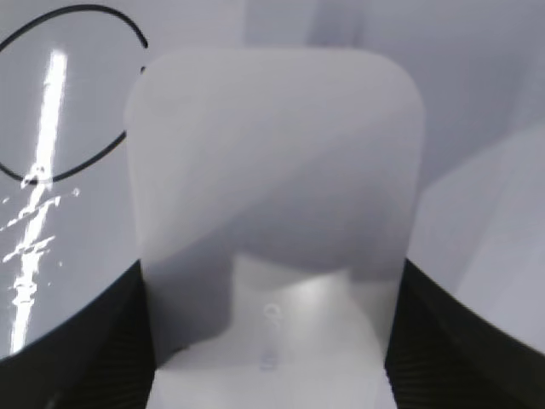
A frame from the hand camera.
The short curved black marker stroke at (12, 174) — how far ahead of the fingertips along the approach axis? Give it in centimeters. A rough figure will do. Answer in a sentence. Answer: Moving straight along its axis, the tool tip reaches the level of the short curved black marker stroke at (12, 174) after 7 centimeters.
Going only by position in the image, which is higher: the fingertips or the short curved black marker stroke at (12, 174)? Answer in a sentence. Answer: In the image, the short curved black marker stroke at (12, 174) appears higher than the fingertips.
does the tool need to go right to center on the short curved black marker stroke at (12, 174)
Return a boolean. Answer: false
